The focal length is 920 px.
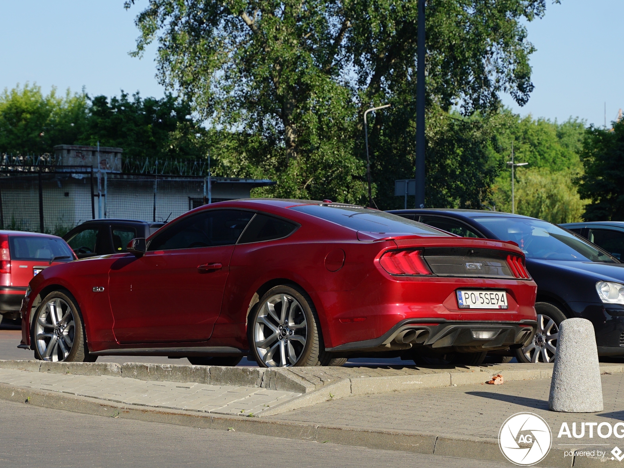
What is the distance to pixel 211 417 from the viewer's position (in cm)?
634

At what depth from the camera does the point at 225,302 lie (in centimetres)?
766

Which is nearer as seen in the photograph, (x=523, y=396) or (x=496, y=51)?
(x=523, y=396)

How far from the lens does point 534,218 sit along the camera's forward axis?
1024 centimetres

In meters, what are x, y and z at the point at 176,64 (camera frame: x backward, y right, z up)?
(-35.09, -5.19, 6.52)

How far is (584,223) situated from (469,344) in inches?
243

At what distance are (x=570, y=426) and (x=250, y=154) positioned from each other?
3099 centimetres

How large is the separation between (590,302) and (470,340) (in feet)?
8.99

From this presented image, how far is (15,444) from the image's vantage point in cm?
566

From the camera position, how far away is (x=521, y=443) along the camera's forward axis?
17.8 feet

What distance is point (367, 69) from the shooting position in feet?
127

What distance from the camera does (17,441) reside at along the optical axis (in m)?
5.76

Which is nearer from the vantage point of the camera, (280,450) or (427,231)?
(280,450)

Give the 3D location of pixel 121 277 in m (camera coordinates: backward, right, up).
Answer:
(-8.48, -1.77, -0.41)

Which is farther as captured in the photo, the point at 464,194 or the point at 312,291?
the point at 464,194

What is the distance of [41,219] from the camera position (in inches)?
1067

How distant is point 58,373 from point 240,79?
27.3 m

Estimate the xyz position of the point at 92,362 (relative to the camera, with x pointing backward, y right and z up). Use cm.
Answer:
(-847, -204, -119)

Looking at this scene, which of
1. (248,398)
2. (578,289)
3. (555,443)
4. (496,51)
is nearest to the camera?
(555,443)

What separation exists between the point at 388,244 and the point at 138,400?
7.36 feet

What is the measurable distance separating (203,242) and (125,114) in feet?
184

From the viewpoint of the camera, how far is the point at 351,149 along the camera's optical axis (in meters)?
35.6

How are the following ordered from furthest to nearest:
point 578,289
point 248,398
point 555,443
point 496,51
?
point 496,51 > point 578,289 > point 248,398 > point 555,443
